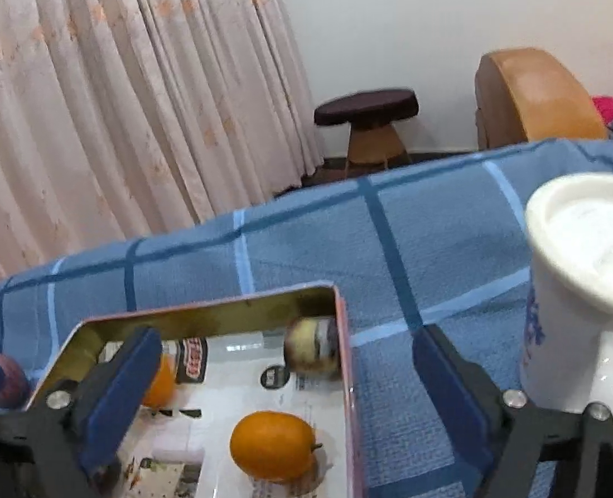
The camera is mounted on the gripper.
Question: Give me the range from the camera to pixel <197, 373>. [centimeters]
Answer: Approx. 21.5 centimetres.

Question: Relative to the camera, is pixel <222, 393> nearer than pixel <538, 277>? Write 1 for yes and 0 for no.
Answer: 0

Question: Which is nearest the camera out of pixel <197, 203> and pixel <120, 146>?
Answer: Pixel <120, 146>.

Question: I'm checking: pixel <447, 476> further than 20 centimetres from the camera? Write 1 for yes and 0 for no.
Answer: 0

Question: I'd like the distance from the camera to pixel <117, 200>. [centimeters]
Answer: Approx. 118.3 centimetres.

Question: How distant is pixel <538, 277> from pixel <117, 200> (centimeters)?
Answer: Approx. 136.8 centimetres.

